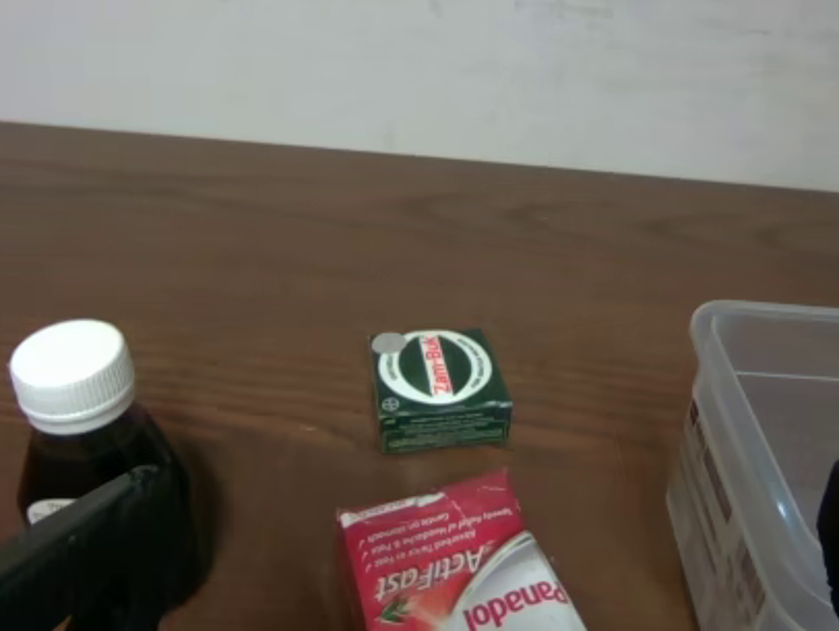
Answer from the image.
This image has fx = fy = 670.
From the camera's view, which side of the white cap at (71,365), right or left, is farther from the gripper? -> left
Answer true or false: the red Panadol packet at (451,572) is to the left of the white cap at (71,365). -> false
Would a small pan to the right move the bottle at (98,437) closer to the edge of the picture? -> yes
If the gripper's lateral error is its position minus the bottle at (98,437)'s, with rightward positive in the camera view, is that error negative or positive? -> positive
